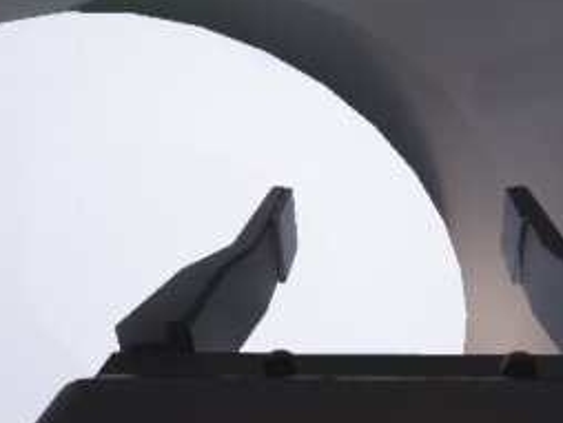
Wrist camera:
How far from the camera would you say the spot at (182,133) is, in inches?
7.3
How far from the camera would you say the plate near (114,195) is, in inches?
8.3
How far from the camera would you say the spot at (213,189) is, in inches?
7.8
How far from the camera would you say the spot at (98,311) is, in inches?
9.6
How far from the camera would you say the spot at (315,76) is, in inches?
6.5
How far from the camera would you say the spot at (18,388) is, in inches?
10.5
